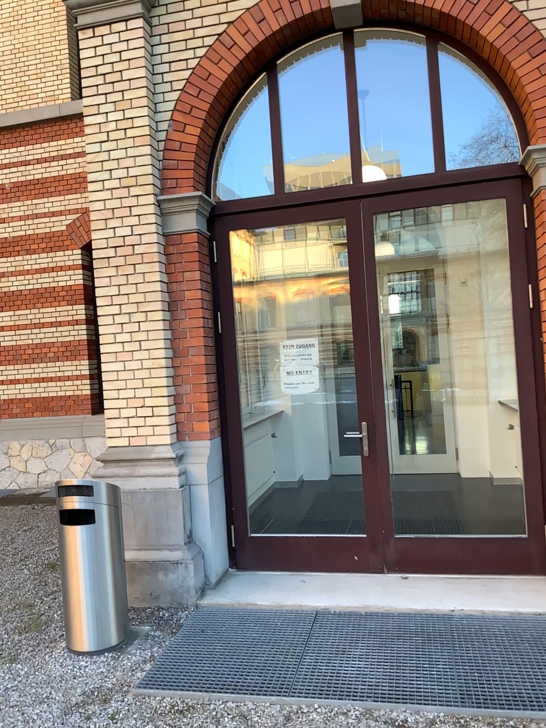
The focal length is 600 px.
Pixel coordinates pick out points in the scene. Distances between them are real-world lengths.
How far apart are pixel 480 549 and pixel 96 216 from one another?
3.66 meters

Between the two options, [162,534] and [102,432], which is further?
[102,432]

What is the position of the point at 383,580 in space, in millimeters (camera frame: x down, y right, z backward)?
(1566, 784, -4207)

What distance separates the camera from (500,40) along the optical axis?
399 cm

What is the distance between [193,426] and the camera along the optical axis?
4.43m

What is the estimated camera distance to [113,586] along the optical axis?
140 inches

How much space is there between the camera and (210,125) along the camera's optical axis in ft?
14.6

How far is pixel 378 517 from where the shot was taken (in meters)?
4.38

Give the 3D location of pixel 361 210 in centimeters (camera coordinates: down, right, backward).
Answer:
(-105, 64, -434)

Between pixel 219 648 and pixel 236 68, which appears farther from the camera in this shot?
pixel 236 68

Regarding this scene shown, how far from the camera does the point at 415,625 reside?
3.52 metres

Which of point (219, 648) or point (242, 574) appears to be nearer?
point (219, 648)

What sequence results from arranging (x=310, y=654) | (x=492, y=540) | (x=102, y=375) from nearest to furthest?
1. (x=310, y=654)
2. (x=492, y=540)
3. (x=102, y=375)

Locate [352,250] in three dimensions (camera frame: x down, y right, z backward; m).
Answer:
(-0.78, 0.59, -4.42)

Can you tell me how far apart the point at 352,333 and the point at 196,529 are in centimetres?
182

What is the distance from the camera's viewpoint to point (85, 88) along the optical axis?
446 cm

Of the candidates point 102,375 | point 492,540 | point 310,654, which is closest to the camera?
point 310,654

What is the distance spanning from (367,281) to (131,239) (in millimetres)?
1754

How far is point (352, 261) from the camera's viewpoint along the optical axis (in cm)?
444

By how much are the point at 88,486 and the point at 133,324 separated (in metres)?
1.29

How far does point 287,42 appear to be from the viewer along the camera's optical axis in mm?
4402

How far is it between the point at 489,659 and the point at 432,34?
12.9 feet

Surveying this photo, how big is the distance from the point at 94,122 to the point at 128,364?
1810mm
